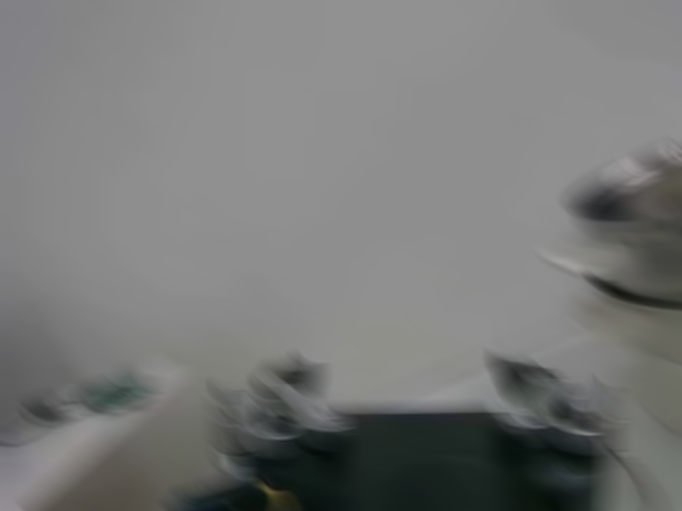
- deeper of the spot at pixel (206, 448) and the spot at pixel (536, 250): the spot at pixel (206, 448)
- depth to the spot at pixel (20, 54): 27.3 inches
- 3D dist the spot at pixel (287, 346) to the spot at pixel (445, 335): 9.7 inches
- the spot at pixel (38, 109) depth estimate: 27.7 inches
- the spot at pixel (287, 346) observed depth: 28.4 inches
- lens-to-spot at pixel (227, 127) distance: 26.7 inches
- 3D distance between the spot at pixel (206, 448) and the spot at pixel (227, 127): 20.2 inches
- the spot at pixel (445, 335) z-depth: 27.3 inches
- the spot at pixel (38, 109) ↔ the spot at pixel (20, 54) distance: 3.0 inches
